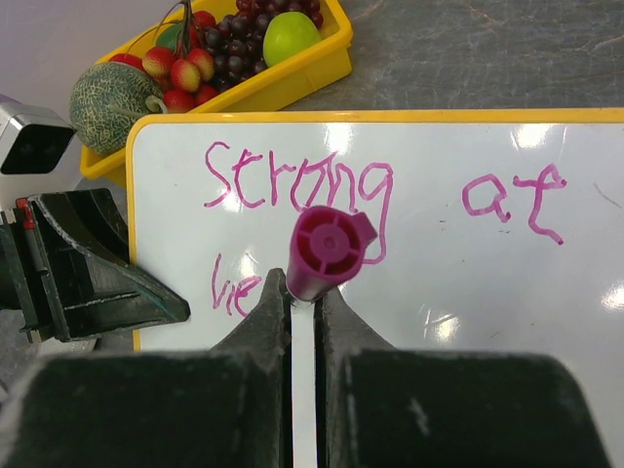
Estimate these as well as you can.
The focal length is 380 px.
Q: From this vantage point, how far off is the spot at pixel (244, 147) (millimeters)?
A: 219 mm from the camera.
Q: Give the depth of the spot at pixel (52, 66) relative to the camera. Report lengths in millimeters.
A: 571 mm.
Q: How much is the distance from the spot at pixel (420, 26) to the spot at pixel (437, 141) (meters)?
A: It's about 0.356 m.
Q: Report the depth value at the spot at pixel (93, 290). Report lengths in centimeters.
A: About 26.0 cm from the camera.
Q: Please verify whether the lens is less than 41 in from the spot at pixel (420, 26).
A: yep
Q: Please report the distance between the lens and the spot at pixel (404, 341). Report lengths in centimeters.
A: Approximately 19.3 cm.
